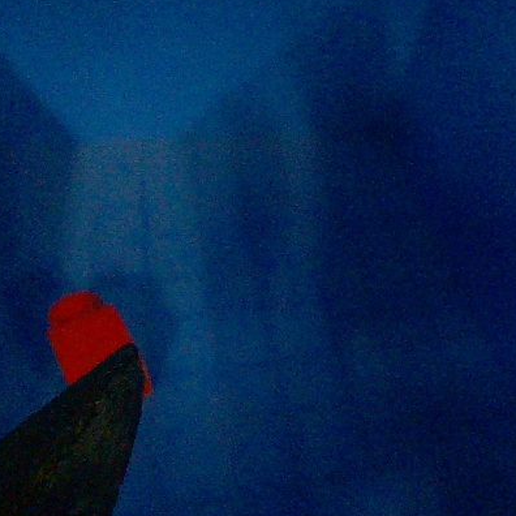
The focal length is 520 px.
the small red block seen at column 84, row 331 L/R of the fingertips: Left
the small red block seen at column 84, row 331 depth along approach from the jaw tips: 0.11m
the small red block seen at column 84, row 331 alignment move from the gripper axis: 0.11m left and 0.08m down
